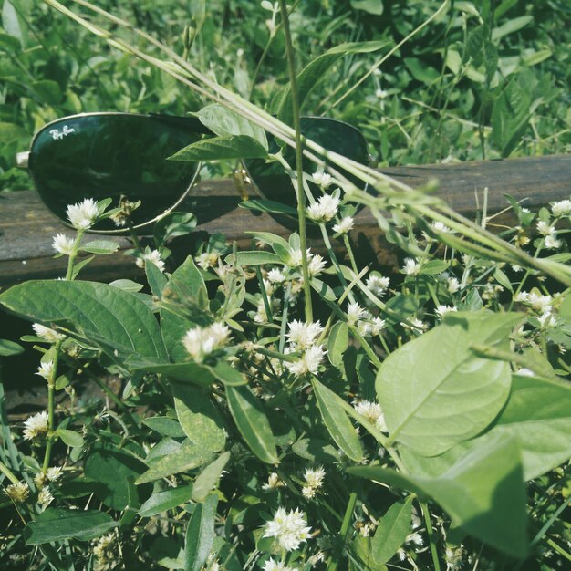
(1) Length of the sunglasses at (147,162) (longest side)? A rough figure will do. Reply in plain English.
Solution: I make the sunglasses at (147,162) about 15 cm.
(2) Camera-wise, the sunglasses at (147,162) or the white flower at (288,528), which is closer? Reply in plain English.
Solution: The white flower, I think.
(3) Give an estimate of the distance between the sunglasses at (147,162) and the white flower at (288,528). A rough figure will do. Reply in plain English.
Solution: About 18 cm apart.
